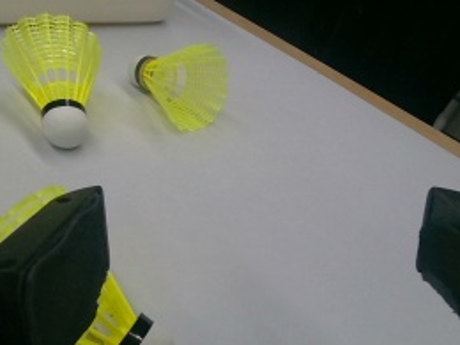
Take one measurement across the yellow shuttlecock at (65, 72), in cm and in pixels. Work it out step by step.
Actual size ≈ 5.5 cm
Endpoints: (28, 93), (99, 54)
Apparent size = √((99 - 28)² + (93 - 54)²) = 81 px
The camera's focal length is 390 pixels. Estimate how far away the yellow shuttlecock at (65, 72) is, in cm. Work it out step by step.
Depth = focal length · actual size / apparent size = 390 · 5.5 / 81 = 26.5 cm
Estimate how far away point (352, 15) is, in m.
1.448
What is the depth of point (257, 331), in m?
0.183
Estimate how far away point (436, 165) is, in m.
0.374
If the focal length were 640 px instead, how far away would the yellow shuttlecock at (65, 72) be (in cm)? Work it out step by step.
Depth = focal length · actual size / apparent size = 640 · 5.5 / 81 = 43.5 cm
